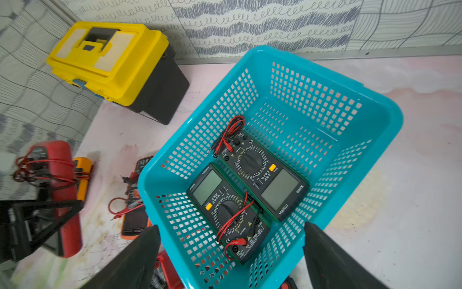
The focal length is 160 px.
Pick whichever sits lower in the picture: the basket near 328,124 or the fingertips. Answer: The fingertips are lower in the picture.
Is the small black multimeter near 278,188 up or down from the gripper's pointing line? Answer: Shift down.
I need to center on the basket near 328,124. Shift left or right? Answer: Going by the photo, right.
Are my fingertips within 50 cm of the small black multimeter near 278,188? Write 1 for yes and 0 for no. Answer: 1
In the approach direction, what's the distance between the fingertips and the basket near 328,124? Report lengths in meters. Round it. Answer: Roughly 0.23 m.
